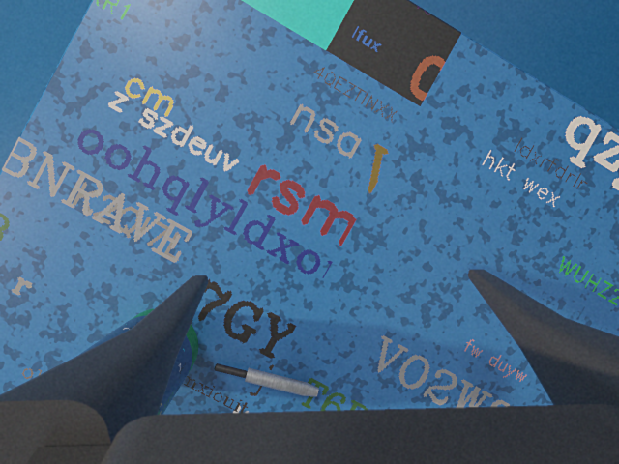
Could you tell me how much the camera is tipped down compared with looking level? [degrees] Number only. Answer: 86
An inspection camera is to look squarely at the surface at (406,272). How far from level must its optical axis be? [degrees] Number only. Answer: 90
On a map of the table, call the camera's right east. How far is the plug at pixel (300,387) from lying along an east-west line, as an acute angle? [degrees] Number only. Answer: 15
